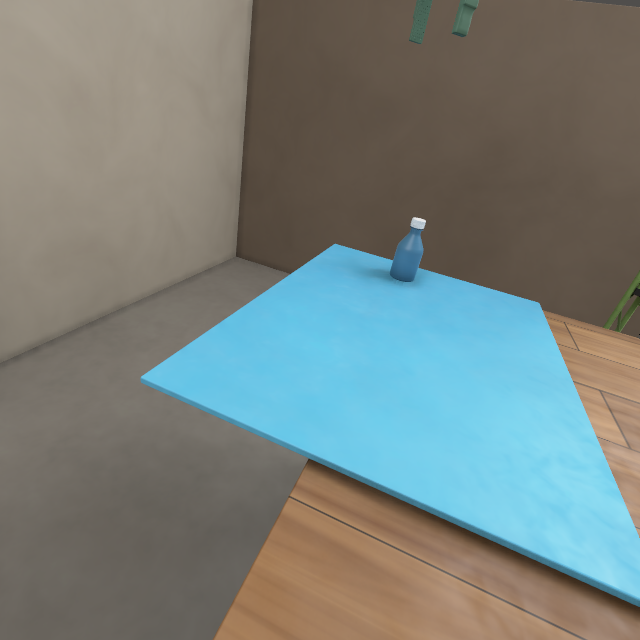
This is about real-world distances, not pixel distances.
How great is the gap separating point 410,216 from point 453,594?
205.9 cm

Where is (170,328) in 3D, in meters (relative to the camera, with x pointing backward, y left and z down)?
(-1.724, 0.712, 0.040)

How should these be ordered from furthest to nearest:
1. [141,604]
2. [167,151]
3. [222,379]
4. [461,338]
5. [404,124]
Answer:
[404,124]
[167,151]
[141,604]
[461,338]
[222,379]

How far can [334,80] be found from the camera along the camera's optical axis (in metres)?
1.973

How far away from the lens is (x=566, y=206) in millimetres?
1826

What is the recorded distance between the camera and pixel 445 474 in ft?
1.140

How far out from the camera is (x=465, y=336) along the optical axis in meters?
0.608

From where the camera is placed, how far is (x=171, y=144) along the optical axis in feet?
5.767

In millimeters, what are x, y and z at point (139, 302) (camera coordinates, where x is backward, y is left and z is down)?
(-1878, 936, -91)

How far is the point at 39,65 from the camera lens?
1152 mm

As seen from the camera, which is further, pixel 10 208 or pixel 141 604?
pixel 10 208

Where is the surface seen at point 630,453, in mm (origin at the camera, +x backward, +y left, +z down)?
(-443, -380, 164)

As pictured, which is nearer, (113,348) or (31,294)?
(31,294)

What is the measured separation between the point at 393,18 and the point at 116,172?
1.508 metres

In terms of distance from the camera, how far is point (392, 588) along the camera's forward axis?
0.265 m

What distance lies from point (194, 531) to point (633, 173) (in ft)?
7.523

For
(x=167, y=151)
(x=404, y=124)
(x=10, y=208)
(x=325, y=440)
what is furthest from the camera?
(x=404, y=124)

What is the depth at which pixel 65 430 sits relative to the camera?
1.141 m

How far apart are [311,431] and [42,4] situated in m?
1.557

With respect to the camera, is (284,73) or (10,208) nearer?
(10,208)

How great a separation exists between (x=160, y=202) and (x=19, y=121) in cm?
68.1

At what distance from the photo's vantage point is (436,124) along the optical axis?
188.5cm

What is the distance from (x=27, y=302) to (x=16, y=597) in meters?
0.992
